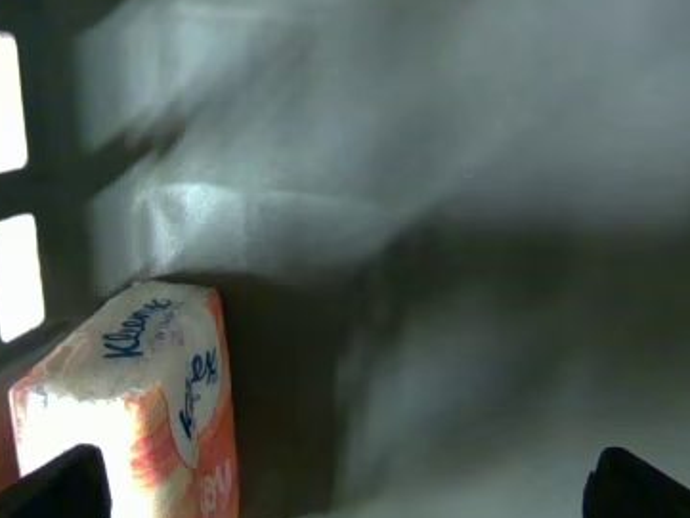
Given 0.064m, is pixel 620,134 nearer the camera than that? No
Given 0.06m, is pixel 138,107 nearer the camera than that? No
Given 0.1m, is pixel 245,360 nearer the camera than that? No
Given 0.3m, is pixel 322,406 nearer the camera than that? Yes
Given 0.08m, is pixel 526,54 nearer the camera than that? No
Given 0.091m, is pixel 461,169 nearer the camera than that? No
